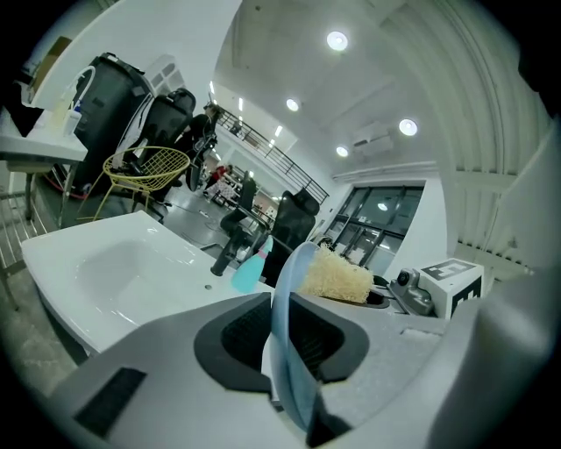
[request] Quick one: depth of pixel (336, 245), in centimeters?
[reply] ~480.9 cm
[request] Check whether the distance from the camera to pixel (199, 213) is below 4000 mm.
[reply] yes
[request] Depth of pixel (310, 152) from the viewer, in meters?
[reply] ~5.670 m
